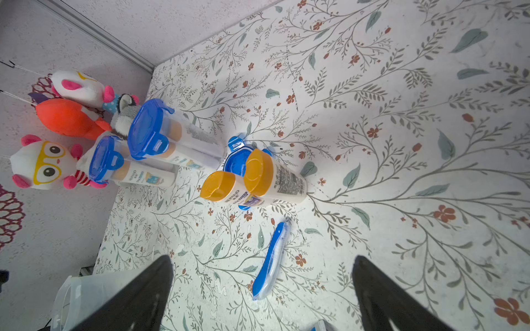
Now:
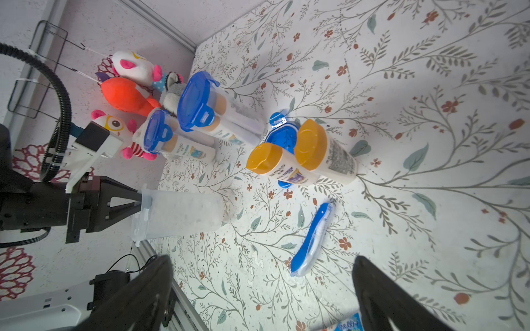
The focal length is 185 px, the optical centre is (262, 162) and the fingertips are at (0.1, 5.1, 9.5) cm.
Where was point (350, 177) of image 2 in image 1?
[301, 196]
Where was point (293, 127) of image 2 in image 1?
[250, 150]
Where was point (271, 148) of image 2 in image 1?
[223, 176]
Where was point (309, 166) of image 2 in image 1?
[257, 193]
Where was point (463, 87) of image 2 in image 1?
[380, 117]
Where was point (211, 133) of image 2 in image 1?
[167, 160]
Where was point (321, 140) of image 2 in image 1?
[267, 168]
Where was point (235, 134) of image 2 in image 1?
[193, 159]
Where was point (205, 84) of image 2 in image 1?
[157, 112]
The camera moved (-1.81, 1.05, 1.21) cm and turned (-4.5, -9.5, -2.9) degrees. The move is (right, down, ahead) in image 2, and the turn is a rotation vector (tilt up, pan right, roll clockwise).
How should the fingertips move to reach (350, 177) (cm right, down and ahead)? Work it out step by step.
Same point in image 1: (301, 196)
Lens distortion: small
Corrected for the turn = (301, 196) rotated by (4.5, 9.5, 2.9) degrees = (332, 185)
Shift in x = 332 - 350 = -18 px
Pixels from centre = 332 - 262 = 70 px
Depth = (focal length * move right - pixels from centre * move ahead) / shift = (185 * (-1.81) - 70 * 1.21) / (-18) = (-334.85 - 84.7) / (-18) = -419.55 / (-18) = 23.3 cm
Right of the camera = (x - centre x) * depth / focal length = (350 - 262) * 23.3 / 185 = 11.1 cm
Down from the camera = (y - centre y) * depth / focal length = (177 - 162) * 23.3 / 185 = 1.9 cm
From the fingertips = (right, down, depth) - fingertips = (11.1, 1.9, 23.3) - (0.1, 5.1, 9.5) = (11.0, -3.2, 13.8) cm
Is that point where the fingertips would close? no
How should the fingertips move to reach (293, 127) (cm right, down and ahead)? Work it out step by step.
Same point in image 1: (250, 150)
Lens distortion: small
Corrected for the turn = (250, 150) rotated by (4.5, 9.5, 2.9) degrees = (282, 135)
Shift in x = 282 - 293 = -11 px
Pixels from centre = 282 - 262 = 20 px
Depth = (focal length * move right - pixels from centre * move ahead) / shift = (185 * (-1.81) - 20 * 1.21) / (-11) = (-334.85 - 24.2) / (-11) = -359.05 / (-11) = 32.6 cm
Right of the camera: about 5.3 cm
Down from the camera: about -5.6 cm
From the fingertips = (right, down, depth) - fingertips = (5.3, -5.6, 32.6) - (0.1, 5.1, 9.5) = (5.2, -10.7, 23.1) cm
Is that point where the fingertips would close? no
